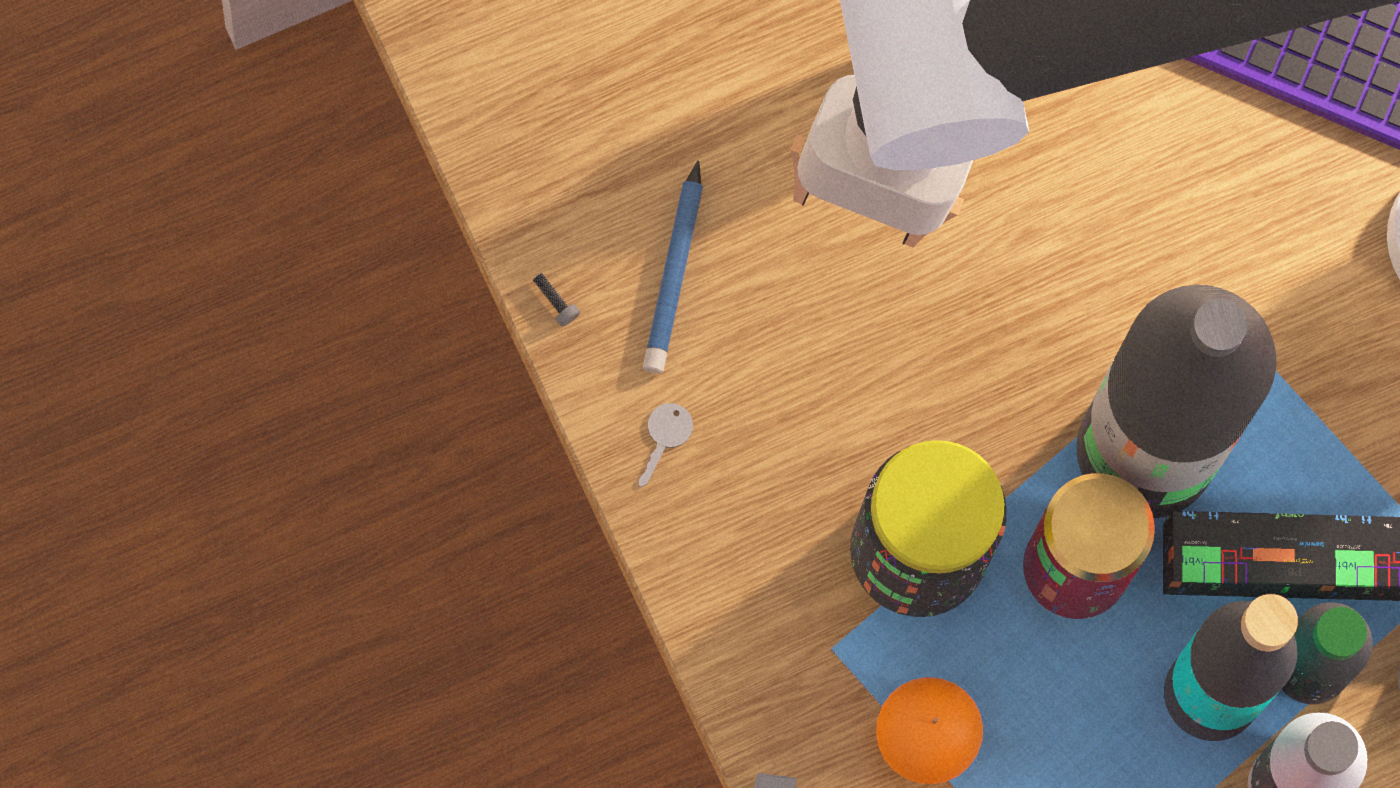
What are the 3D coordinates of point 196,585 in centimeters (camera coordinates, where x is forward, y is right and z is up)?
(393.3, -38.8, -14.8)

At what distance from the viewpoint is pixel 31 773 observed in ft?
12.77

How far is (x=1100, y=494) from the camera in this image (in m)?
3.03

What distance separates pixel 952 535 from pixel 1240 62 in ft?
1.33

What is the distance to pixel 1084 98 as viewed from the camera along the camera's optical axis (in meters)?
3.22

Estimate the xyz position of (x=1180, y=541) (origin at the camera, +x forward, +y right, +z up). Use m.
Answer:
(3.110, 0.293, -0.090)

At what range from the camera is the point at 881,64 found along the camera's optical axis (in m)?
2.59

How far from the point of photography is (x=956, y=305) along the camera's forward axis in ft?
10.44

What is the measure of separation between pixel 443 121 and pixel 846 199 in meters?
0.49

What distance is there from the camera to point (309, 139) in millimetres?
4022

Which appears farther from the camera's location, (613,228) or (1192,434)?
(613,228)

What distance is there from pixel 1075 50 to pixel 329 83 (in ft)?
5.07

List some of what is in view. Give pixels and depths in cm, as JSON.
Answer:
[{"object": "can", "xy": [1088, 546], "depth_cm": 302.4}]

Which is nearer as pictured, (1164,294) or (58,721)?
(1164,294)

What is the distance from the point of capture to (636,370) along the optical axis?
3.16 meters

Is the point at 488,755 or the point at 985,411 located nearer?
the point at 985,411

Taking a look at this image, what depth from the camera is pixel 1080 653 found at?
10.278 ft

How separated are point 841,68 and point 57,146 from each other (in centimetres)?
99.3
